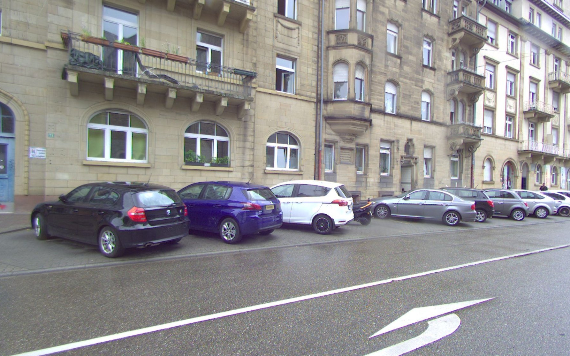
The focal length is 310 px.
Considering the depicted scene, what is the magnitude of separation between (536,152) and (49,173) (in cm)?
3632

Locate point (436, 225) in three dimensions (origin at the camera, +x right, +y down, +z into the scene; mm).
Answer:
(5798, 1751, 11833)

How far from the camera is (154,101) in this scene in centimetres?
1238

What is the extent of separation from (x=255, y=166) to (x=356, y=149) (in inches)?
290

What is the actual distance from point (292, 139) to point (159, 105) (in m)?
6.90

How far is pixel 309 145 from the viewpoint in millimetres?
16511

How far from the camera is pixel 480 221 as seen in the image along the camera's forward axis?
13706mm

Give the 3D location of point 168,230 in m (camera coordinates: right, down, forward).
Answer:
(-2.46, 1.08, 6.74)

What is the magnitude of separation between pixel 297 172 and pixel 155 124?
7.02m

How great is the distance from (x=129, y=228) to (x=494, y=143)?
2896cm

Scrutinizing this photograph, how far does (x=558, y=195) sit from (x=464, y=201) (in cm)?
1152

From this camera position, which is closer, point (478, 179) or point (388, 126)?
point (388, 126)

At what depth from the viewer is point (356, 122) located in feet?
55.9

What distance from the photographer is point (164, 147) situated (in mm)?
12590

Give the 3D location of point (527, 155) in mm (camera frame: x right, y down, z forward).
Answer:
(22988, -2052, 29120)

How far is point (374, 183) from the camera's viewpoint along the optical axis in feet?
62.1

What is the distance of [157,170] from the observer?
12445 millimetres

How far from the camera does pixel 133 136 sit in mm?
12526

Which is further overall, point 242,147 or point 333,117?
point 333,117

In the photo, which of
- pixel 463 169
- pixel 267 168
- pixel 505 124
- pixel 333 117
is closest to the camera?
pixel 267 168

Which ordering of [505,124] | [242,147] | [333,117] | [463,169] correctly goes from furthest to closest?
1. [505,124]
2. [463,169]
3. [333,117]
4. [242,147]

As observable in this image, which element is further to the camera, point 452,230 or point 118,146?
point 118,146

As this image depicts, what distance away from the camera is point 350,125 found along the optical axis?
1695 centimetres
